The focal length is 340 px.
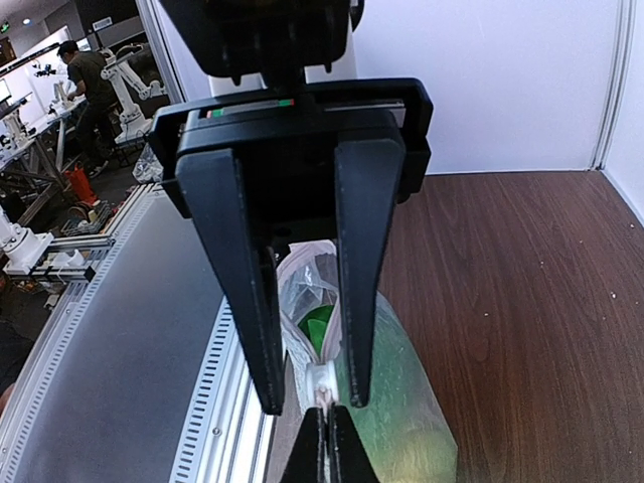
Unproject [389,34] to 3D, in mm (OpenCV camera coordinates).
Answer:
(120, -390, 563)

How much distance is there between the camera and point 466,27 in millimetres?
533

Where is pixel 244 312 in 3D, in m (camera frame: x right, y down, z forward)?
(-0.022, 0.020, 0.088)

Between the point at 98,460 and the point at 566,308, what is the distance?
29.08 inches

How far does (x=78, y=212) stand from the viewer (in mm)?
2469

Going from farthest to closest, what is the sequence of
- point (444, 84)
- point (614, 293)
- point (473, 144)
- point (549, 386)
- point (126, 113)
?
point (126, 113), point (473, 144), point (444, 84), point (614, 293), point (549, 386)

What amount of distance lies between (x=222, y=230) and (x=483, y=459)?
395 mm

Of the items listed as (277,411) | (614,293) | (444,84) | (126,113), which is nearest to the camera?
(277,411)

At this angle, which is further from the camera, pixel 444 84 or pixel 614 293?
pixel 444 84

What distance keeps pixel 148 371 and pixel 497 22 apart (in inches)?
34.77

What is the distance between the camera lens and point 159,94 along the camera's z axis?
43.08 inches

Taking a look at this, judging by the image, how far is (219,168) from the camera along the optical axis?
0.093m

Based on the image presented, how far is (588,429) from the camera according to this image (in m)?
0.291

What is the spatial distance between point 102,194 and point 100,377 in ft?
9.601

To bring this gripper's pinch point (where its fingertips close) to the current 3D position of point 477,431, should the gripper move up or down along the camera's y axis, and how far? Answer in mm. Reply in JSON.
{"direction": "down", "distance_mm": 173}

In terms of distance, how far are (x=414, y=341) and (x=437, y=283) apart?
10.9 centimetres

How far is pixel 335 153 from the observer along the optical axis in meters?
0.097

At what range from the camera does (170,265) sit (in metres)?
0.638

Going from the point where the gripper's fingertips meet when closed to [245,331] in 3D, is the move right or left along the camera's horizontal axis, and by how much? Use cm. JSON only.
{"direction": "left", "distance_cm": 2.4}

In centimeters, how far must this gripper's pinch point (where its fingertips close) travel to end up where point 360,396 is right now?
1.2

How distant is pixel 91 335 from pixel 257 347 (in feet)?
2.098

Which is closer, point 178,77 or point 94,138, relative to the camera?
point 178,77

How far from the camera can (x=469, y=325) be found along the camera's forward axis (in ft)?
1.452

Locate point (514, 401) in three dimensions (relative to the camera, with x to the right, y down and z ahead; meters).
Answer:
(0.234, 0.203, 0.349)

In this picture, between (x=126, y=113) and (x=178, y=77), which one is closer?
(x=178, y=77)

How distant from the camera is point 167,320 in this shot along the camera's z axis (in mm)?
535

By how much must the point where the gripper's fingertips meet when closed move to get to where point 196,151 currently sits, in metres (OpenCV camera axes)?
(-0.041, -0.081, 0.004)
